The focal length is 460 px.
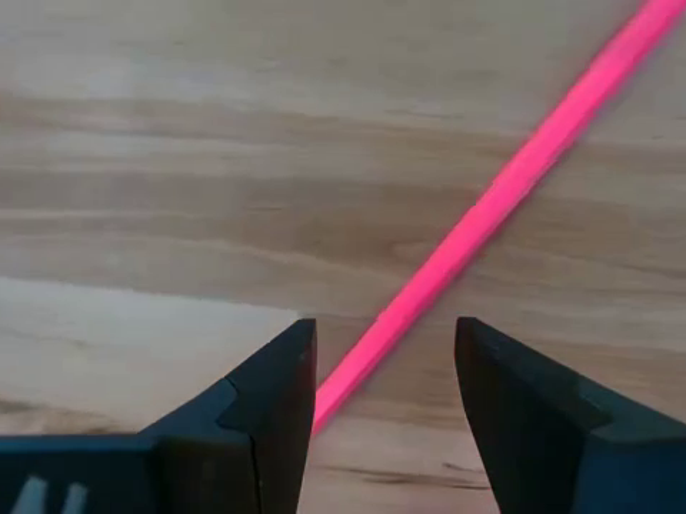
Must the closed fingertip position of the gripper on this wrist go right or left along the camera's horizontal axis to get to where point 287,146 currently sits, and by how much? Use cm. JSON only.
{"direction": "left", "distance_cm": 2.6}

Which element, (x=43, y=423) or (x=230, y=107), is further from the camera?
(x=43, y=423)

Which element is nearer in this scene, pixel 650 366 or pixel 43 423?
pixel 650 366

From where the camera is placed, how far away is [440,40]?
0.105m

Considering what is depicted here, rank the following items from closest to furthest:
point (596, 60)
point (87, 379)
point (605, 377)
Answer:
point (596, 60), point (605, 377), point (87, 379)

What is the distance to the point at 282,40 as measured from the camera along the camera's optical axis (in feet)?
0.360

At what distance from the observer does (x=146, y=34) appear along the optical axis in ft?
0.373

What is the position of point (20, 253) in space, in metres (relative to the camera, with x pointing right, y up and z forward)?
(-0.095, 0.001, 0.137)

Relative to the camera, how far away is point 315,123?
11.4 centimetres

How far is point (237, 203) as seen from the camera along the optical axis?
12.3cm

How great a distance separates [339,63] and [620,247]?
0.082 metres

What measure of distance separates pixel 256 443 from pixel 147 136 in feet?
0.303

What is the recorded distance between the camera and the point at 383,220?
0.389 feet

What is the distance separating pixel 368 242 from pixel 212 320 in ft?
0.168

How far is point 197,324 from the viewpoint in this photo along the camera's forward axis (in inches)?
5.32

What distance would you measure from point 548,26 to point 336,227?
0.067 metres

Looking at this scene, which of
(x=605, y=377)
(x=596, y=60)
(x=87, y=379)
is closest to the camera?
(x=596, y=60)

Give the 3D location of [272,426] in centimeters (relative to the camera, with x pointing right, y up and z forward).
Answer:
(-1.0, -2.4, 6.6)

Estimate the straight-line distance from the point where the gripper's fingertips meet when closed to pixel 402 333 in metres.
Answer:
0.016

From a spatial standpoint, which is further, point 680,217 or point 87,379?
point 87,379

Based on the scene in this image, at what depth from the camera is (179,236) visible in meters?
0.128

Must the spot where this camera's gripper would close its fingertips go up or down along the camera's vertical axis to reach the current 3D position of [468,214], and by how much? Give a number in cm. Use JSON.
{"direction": "up", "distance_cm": 2.9}

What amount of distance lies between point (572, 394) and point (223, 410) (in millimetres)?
51

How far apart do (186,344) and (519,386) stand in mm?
98

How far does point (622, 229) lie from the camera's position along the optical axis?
11.1cm

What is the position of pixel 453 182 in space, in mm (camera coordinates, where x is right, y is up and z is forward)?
(27, 18, 113)

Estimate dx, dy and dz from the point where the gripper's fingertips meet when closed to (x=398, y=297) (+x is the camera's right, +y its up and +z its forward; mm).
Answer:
(3, 8, 13)
